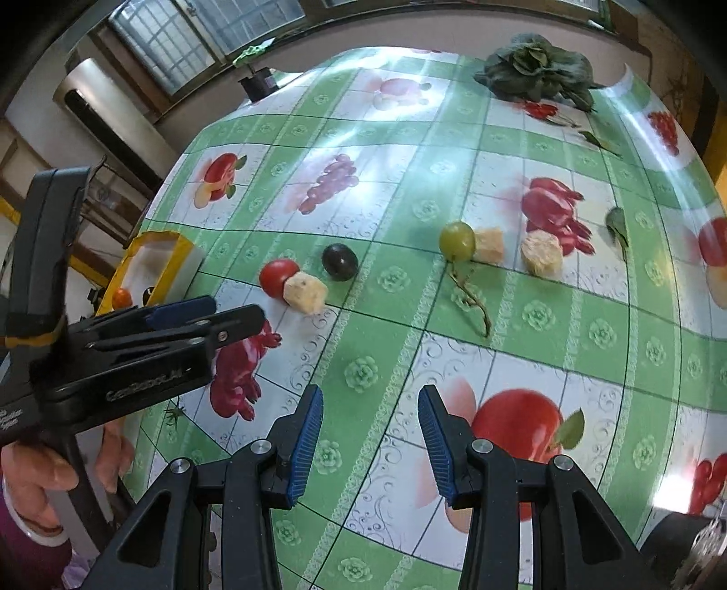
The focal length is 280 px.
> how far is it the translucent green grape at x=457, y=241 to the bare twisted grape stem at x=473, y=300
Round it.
Approx. 4 centimeters.
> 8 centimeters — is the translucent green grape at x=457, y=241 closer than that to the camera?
No.
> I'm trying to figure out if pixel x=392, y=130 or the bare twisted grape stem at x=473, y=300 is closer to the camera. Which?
The bare twisted grape stem at x=473, y=300.
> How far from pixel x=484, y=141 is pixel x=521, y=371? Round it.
Approx. 23 centimeters.
